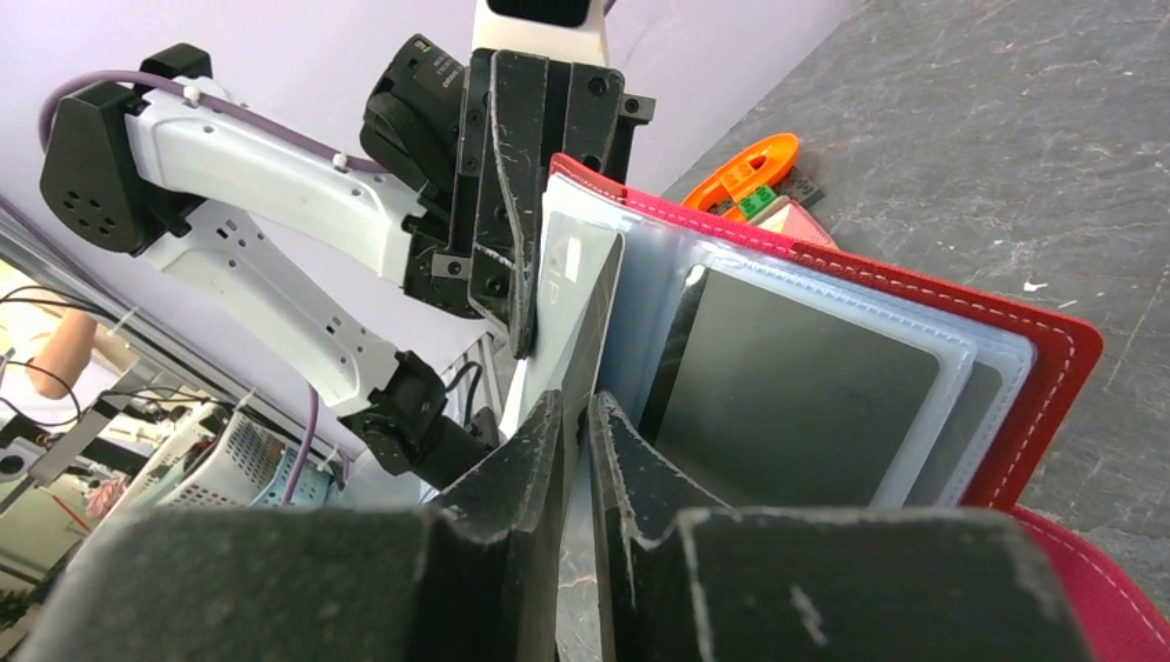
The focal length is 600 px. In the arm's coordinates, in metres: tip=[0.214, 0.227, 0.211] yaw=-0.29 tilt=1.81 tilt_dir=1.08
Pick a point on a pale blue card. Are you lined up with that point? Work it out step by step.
Pale blue card: at (587, 304)
Going straight down, the gripper lands: below the image
Gap right in the image: about 0.014 m
Gap up in the image: about 0.017 m
Image right, in the arm's axes = (cos(yaw), sin(yaw)) = (cos(-0.29), sin(-0.29)) = (0.958, -0.286)
Image up, in the arm's axes = (-sin(yaw), cos(yaw)) = (0.286, 0.958)
Move = gap right * image right + gap up * image up = 0.014 * (0.958, -0.286) + 0.017 * (0.286, 0.958) = (0.018, 0.012) m
New position = tip + move = (0.214, 0.227) + (0.018, 0.012) = (0.232, 0.239) m
Distance to move = sqrt(0.018^2 + 0.012^2) = 0.022 m
Lined up (within 0.02 m)? 0.022 >= 0.02, so no
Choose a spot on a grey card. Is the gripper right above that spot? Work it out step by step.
Grey card: at (814, 400)
Going straight down, the gripper lands: below the image
Gap right in the image: about 0.049 m
Gap up in the image: about -0.020 m, ignoring height (the point only appears above the landing spot because of the viewpoint)
Image right, in the arm's axes = (cos(yaw), sin(yaw)) = (cos(-0.29), sin(-0.29)) = (0.958, -0.286)
Image up, in the arm's axes = (-sin(yaw), cos(yaw)) = (0.286, 0.958)
Move = gap right * image right + gap up * image up = 0.049 * (0.958, -0.286) + (-0.020) * (0.286, 0.958) = (0.041, -0.033) m
New position = tip + move = (0.214, 0.227) + (0.041, -0.033) = (0.255, 0.194) m
Distance to move = sqrt(0.041^2 + (-0.033)^2) = 0.053 m
Lined up (within 0.02 m)? 0.053 >= 0.02, so no
